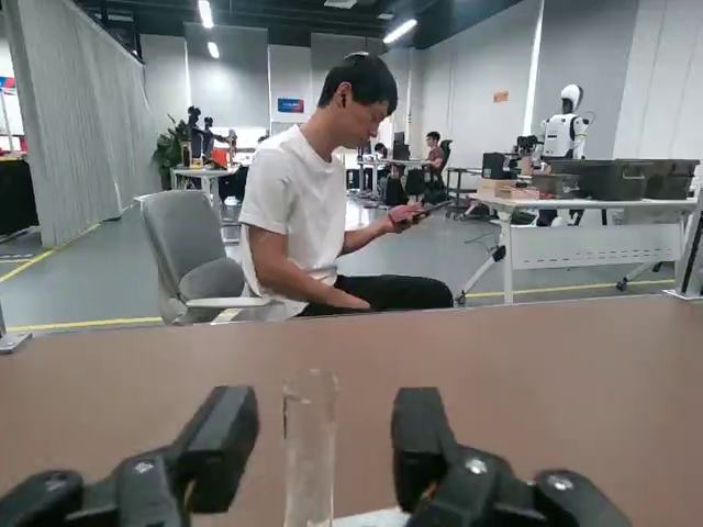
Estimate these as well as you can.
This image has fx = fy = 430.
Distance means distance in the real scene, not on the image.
| pixel x=584, y=248 → pixel x=514, y=169 length | 2 feet |
| pixel x=514, y=169 z distance from camera | 8 feet |
| pixel x=115, y=154 camera range | 18 feet |
| pixel x=584, y=248 depth estimate | 8 feet |
| real distance pixel x=208, y=122 to pixel x=591, y=240 | 16 feet |
| pixel x=208, y=122 distance to camera | 19 feet |
| camera range to pixel x=591, y=240 | 8 feet |
